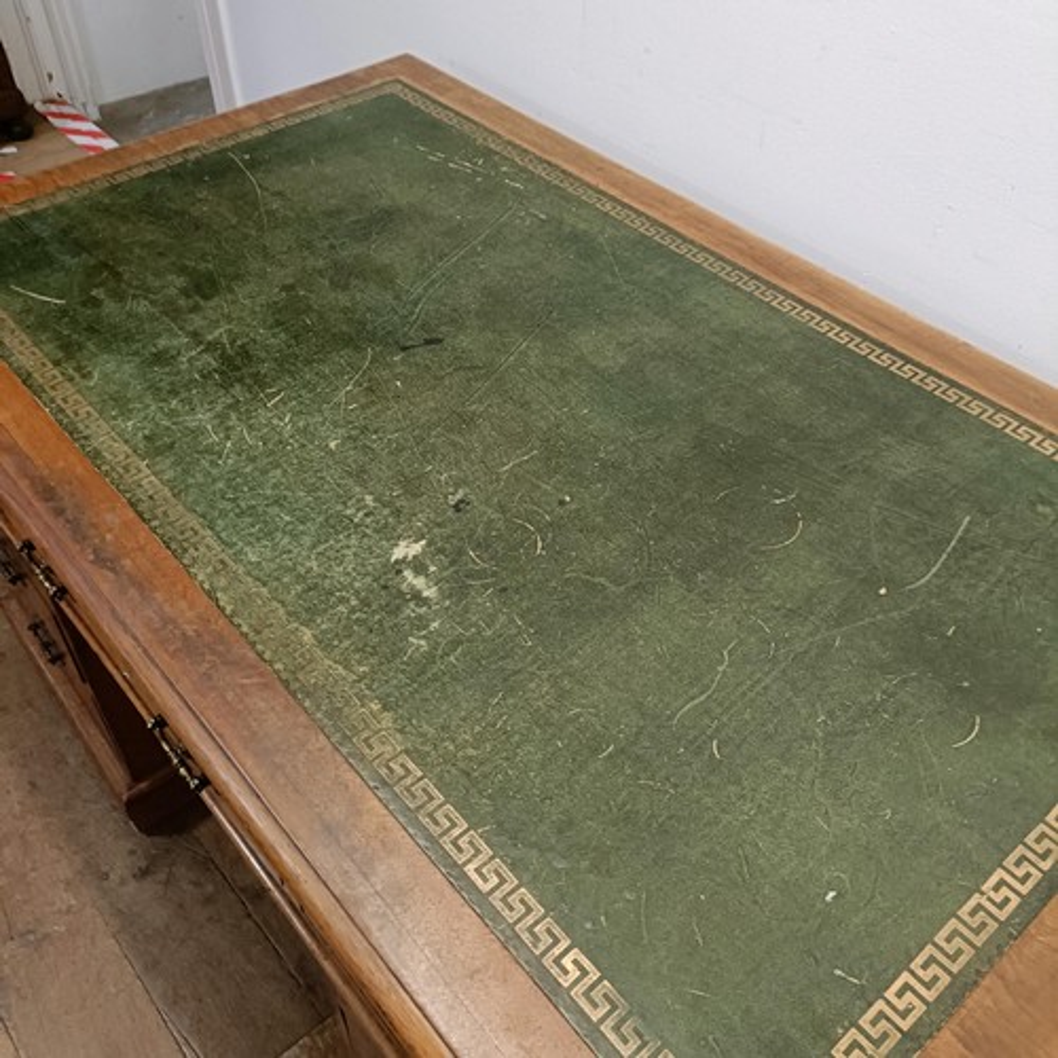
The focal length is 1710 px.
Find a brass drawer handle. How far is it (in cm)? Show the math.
Pixel: (178, 754)
Endpoints: (151, 718), (202, 790)
Size in pixels = √((202 − 151)² + (790 − 718)²) = 88 px
Real size ≈ 9.0 cm
Depth = focal length × real size ÷ size in pixels = 1710 × 9.0 ÷ 88 = 174.9 cm
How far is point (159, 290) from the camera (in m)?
1.995
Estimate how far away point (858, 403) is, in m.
1.873
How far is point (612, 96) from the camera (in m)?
2.195
